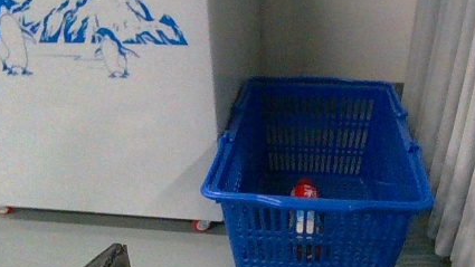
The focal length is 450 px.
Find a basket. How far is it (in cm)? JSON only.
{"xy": [249, 202], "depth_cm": 67.0}
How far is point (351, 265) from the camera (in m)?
0.757
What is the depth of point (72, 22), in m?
0.698
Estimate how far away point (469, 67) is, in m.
0.701
